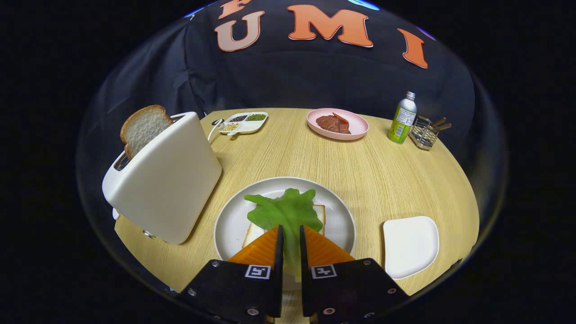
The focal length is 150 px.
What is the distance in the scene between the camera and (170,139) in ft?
0.492

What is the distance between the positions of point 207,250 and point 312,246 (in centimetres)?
19.2

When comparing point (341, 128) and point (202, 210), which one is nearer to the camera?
point (202, 210)

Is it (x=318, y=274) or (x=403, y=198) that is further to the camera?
(x=403, y=198)

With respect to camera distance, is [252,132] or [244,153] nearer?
[244,153]

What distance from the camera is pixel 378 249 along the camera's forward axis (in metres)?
0.173

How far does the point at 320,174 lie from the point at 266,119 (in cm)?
36.4

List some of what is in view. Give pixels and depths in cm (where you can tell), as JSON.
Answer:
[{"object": "round white plate", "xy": [229, 220], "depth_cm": 20.7}, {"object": "white toaster", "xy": [166, 180], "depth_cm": 15.2}, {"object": "green bottle", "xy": [402, 119], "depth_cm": 33.1}, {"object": "square white tray", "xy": [410, 245]}, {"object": "round wooden table", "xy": [391, 180], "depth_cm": 28.5}, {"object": "leafy greens", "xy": [285, 209], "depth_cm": 17.1}]

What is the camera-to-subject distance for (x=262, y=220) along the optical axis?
6.80 inches

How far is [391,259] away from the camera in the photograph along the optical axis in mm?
145

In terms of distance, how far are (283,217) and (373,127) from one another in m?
0.520

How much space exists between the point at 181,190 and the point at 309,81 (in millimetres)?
709

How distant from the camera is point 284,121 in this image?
0.514m

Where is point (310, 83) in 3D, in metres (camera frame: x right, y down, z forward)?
(0.089, -0.470, 0.599)

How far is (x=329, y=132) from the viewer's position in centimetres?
38.8

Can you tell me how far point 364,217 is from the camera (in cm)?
22.5

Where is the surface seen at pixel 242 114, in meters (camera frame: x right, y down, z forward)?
(-0.206, -0.256, 0.551)

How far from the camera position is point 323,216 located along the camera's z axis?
8.24 inches
